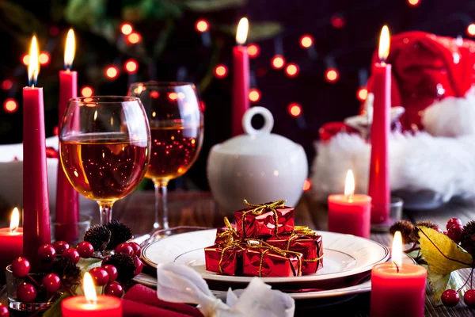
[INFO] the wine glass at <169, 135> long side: 17.4 centimeters
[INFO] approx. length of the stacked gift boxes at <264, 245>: 11.2 centimeters
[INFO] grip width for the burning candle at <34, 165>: 2.1 centimeters
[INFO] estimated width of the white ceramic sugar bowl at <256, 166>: 11.8 centimeters
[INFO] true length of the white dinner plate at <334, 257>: 24.4 centimeters
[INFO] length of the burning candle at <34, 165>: 22.4 centimeters
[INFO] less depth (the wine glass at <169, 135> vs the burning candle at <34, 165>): the burning candle
